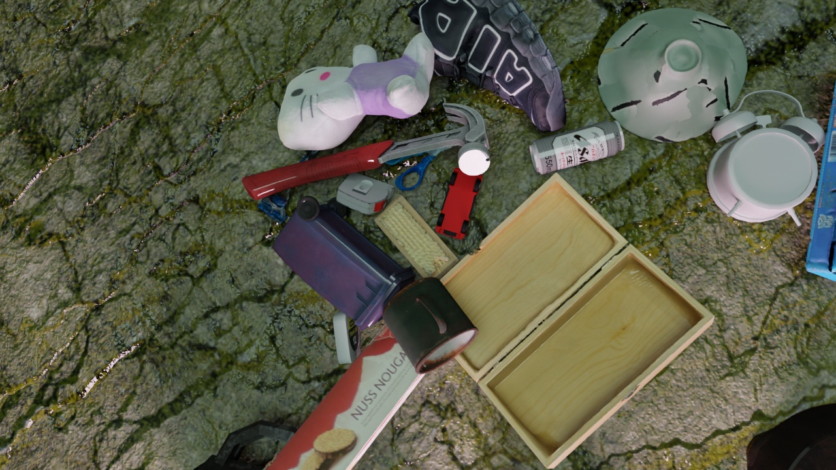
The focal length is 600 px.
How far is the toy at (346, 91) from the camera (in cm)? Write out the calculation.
Edge pixels: (277, 123), (434, 61)
Actual size ≈ 20.4 cm
Size in the image = √((434 − 277)² + (123 − 61)²) = 169 px
Distance from the camera = focal length × actual size / size in the image = 600 × 20.4 / 169 = 72.4 cm
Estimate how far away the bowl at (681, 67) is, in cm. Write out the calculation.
Edge pixels: (597, 72), (746, 72)
Actual size ≈ 17.8 cm
Size in the image = 746 − 597 = 149 px
Distance from the camera = focal length × actual size / size in the image = 600 × 17.8 / 149 = 71.7 cm
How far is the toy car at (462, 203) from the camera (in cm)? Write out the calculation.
Edge pixels: (467, 175), (449, 236)
Actual size ≈ 8.1 cm
Size in the image = √((467 − 449)² + (236 − 175)²) = 64 px
Distance from the camera = focal length × actual size / size in the image = 600 × 8.1 / 64 = 75.9 cm
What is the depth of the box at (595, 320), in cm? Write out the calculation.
Edge pixels: (481, 391), (636, 248)
Actual size ≈ 25.2 cm
Size in the image = √((636 − 481)² + (391 − 248)²) = 211 px
Distance from the camera = focal length × actual size / size in the image = 600 × 25.2 / 211 = 71.7 cm
